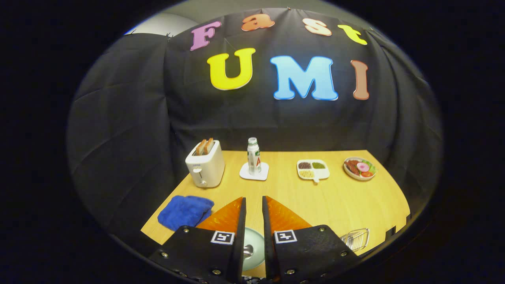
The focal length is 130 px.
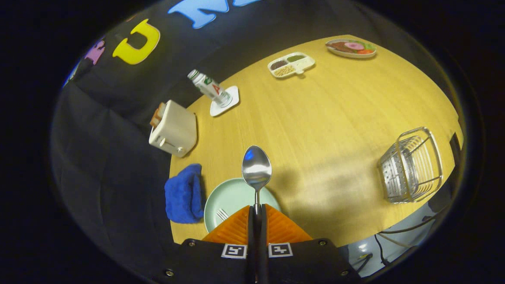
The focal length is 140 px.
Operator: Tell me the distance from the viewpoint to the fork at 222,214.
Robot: I'd estimate 29.2 centimetres.
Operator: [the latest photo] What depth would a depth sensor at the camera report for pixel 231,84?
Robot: Roughly 60.8 centimetres from the viewpoint.
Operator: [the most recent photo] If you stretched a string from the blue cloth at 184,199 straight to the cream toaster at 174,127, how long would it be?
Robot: Approximately 26.5 centimetres.
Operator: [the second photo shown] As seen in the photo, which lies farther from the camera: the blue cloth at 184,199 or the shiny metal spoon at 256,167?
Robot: The blue cloth is farther.
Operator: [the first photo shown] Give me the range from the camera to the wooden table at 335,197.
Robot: Roughly 40.7 centimetres from the viewpoint.
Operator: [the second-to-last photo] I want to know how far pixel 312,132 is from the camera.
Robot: That's 72.8 centimetres.
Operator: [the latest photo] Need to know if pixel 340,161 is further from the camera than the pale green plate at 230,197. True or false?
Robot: False.
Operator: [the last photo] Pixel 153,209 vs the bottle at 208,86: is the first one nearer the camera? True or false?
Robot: False.
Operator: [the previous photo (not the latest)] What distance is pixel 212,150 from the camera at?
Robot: It's roughly 54.8 centimetres from the lens.
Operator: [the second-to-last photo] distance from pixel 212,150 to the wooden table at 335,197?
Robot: I get 56.8 centimetres.
